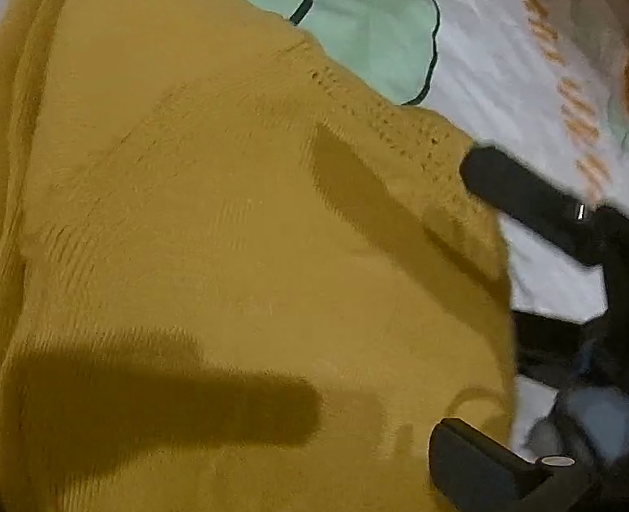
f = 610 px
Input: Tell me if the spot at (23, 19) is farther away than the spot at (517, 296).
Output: no
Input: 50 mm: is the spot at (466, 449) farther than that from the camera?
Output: yes
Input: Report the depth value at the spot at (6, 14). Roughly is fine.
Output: Roughly 154 mm.
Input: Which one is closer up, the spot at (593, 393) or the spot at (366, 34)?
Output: The spot at (593, 393) is the nearer one.
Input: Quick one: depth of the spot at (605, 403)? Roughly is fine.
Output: 209 mm, roughly.
